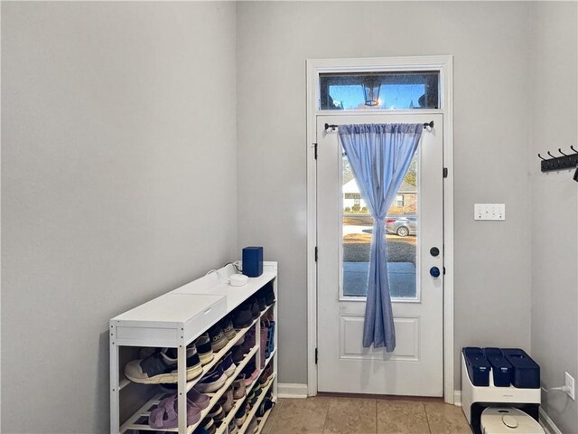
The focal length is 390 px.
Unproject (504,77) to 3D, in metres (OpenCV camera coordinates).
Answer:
(1.46, -0.95, 2.64)

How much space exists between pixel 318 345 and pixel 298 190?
1.15 meters

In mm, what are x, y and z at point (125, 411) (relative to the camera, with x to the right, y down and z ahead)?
(-641, 766, 1528)

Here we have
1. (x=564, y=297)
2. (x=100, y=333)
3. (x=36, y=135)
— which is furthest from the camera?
(x=564, y=297)

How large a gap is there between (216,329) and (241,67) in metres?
1.97

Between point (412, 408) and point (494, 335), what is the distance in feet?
2.47

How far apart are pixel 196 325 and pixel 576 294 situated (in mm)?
1974

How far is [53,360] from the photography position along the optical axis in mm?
1178

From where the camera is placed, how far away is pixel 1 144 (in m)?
1.00

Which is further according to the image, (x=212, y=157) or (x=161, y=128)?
(x=212, y=157)

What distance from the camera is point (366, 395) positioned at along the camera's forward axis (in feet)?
9.20

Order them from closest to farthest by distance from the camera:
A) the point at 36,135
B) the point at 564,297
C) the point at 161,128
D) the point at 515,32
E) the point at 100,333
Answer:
1. the point at 36,135
2. the point at 100,333
3. the point at 161,128
4. the point at 564,297
5. the point at 515,32

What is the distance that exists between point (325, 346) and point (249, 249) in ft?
3.24

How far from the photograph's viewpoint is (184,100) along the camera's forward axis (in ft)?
6.68

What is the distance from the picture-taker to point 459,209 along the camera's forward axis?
2.70m

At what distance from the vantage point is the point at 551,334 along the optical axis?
2.35 metres

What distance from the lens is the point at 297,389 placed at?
284 centimetres

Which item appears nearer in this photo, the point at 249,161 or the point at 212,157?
the point at 212,157

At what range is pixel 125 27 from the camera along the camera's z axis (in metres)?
1.53

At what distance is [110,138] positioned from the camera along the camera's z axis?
1.43 m

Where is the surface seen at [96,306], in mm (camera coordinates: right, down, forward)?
(-670, 309, 1349)

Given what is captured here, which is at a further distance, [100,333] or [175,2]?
[175,2]

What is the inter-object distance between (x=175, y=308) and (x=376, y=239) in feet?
5.38
